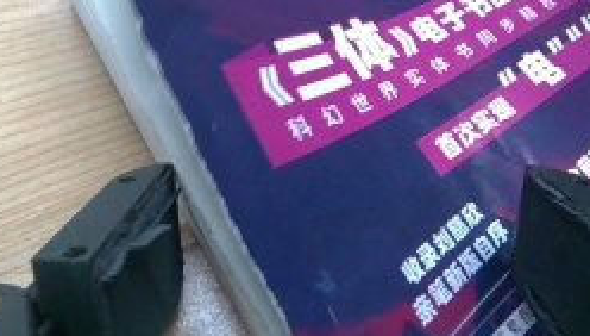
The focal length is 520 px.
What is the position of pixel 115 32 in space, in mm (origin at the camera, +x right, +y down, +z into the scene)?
(-36, -27, 107)

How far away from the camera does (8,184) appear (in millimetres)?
112

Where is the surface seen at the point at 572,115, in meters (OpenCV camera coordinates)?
(0.071, -0.013, 0.130)

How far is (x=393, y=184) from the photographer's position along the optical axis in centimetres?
10.9

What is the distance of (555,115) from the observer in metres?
0.129

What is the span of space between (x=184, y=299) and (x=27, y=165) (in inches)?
1.82

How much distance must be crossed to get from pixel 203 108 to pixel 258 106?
11 millimetres

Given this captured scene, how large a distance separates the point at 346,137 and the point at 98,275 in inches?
2.42

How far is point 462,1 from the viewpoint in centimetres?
14.8

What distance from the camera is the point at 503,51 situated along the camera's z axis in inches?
5.47

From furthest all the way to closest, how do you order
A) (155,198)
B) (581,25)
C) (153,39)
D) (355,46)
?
1. (581,25)
2. (355,46)
3. (153,39)
4. (155,198)

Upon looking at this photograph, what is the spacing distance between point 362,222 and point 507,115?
0.052 metres

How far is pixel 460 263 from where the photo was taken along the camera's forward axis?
0.332 feet

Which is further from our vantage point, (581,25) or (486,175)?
(581,25)

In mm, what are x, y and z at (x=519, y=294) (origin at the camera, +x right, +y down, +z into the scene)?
(41, 23, 90)

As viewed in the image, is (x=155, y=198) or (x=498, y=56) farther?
(x=498, y=56)

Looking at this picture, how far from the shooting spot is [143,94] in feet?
0.348

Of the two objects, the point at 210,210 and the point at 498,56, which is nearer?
the point at 210,210

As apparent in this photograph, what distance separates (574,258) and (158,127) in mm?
78

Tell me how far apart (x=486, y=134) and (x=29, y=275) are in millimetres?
104

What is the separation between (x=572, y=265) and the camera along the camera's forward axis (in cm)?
7.8

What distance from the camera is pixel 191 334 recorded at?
0.099 meters

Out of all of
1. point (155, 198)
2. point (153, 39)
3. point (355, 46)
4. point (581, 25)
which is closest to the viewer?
point (155, 198)
